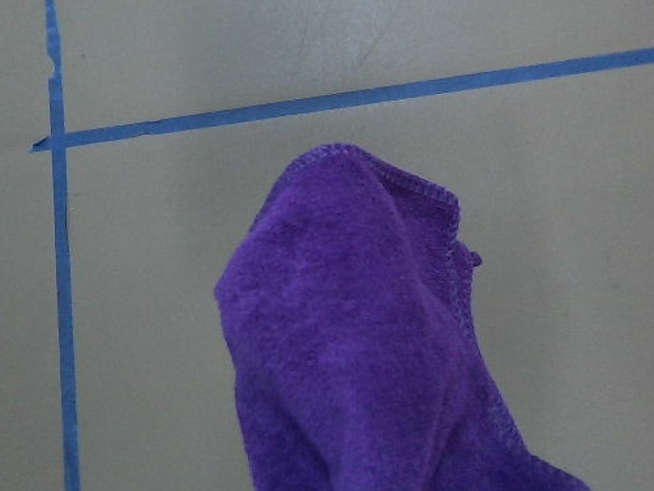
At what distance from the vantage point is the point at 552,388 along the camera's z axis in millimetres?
358

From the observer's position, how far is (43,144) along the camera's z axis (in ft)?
1.314

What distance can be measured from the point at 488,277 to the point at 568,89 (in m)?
0.129

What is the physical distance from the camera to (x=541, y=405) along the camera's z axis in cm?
35.7

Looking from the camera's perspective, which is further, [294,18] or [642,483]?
[294,18]

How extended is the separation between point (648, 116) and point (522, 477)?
28.9 cm

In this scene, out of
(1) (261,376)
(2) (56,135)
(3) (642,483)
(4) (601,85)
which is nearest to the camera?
(1) (261,376)

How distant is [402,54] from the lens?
15.30 inches

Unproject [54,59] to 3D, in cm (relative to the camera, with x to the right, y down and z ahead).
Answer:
(-18.6, -12.7, 40.7)

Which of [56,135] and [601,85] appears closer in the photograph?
[601,85]

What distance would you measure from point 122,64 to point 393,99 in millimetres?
184

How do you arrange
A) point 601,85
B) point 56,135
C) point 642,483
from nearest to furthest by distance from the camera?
1. point 642,483
2. point 601,85
3. point 56,135

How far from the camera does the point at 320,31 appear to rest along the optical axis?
39.5 cm

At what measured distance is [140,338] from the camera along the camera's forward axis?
38.1 cm

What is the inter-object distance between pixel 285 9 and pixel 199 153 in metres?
0.112

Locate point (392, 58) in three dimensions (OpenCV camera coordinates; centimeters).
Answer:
(4.2, -12.1, 38.9)

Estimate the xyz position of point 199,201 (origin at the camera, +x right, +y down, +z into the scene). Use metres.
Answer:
(-0.083, -0.028, 0.388)

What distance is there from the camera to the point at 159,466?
1.218 feet

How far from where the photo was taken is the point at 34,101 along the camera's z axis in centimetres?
40.4

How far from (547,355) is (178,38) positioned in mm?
311

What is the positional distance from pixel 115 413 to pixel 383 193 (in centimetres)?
26.1

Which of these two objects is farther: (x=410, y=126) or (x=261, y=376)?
(x=410, y=126)

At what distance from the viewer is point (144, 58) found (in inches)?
15.83
